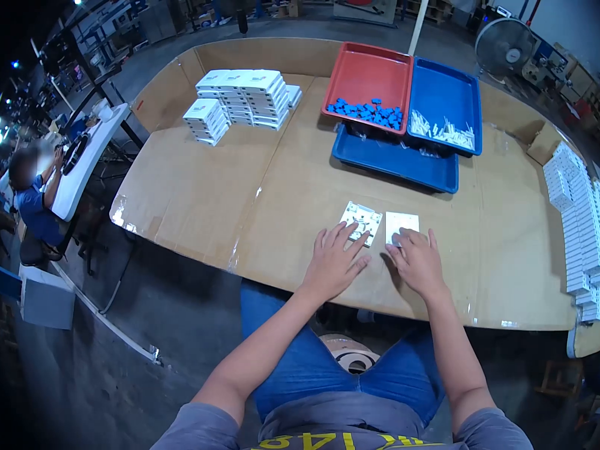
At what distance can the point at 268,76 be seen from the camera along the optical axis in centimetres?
53.7

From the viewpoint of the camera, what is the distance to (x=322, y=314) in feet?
3.494

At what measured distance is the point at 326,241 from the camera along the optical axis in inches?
19.78

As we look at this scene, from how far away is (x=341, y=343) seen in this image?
2.706 ft

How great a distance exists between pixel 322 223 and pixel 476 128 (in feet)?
1.851

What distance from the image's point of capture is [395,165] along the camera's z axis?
1.832ft

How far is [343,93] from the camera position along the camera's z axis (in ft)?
1.938

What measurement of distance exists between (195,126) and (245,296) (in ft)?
1.721

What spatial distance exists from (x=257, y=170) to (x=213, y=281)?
825 mm

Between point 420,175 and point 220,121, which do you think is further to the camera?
point 220,121

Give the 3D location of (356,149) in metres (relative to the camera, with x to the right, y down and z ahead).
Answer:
(0.153, -0.212, 0.607)

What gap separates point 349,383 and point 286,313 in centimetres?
22.6

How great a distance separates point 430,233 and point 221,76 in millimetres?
720

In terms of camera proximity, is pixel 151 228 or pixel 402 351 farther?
pixel 151 228

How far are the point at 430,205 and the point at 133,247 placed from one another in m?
1.787

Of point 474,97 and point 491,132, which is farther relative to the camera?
point 491,132

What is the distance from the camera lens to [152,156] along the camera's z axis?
0.663 m

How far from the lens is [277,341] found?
393mm

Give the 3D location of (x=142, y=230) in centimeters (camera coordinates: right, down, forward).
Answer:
(-48.3, 1.3, 58.4)

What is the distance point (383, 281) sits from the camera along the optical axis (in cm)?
48.4

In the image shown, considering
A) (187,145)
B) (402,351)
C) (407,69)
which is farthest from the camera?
(187,145)

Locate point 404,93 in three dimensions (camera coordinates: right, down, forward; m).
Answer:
(0.295, -0.393, 0.551)

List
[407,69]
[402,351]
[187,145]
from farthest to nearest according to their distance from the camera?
[187,145] → [407,69] → [402,351]
